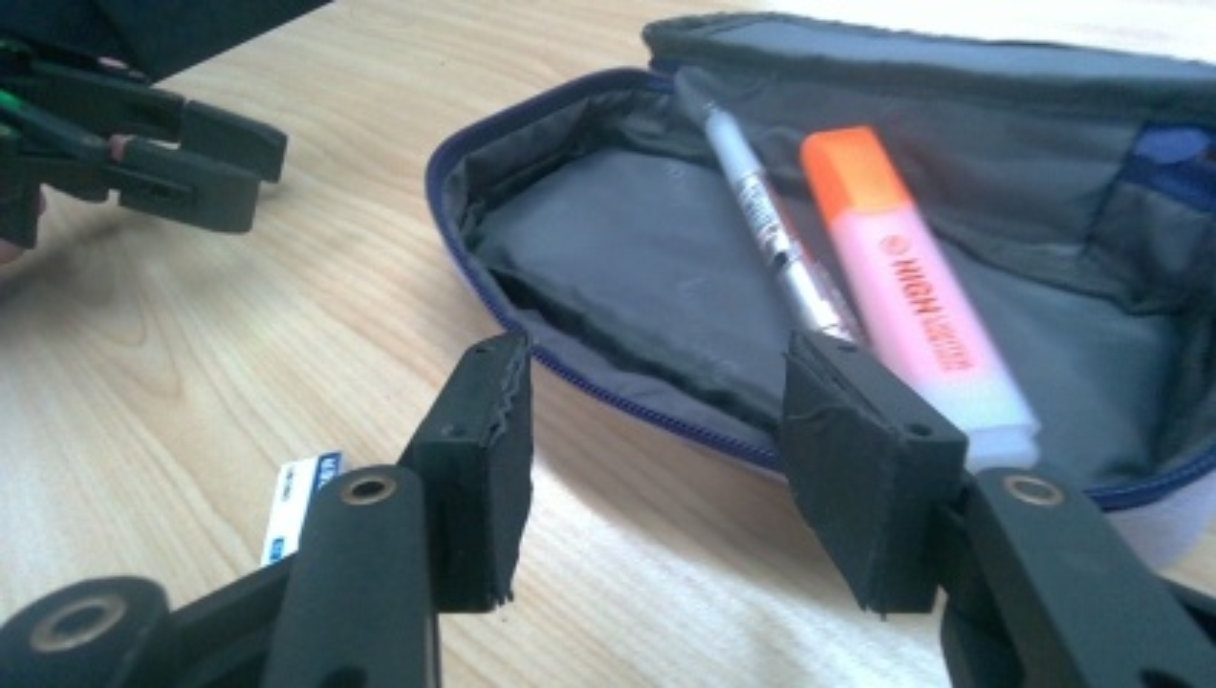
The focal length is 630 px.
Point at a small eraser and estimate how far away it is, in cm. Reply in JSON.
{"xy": [305, 474], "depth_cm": 16.7}
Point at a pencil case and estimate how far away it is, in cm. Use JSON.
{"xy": [1048, 139], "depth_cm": 18.0}
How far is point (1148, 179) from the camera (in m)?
0.165
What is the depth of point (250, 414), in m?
0.200
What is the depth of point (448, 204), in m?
0.196
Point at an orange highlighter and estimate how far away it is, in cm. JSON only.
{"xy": [930, 339], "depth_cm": 15.0}
